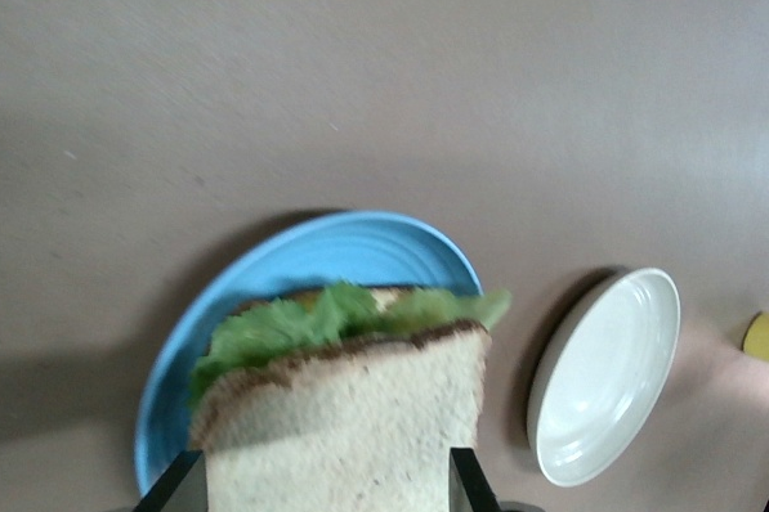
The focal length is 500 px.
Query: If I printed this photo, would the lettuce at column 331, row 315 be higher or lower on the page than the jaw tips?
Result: higher
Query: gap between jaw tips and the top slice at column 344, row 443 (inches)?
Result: 1.0 inches
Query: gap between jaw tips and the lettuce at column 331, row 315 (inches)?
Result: 2.9 inches
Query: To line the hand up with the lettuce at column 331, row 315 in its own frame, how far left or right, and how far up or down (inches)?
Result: 0.1 inches to the left, 1.6 inches up
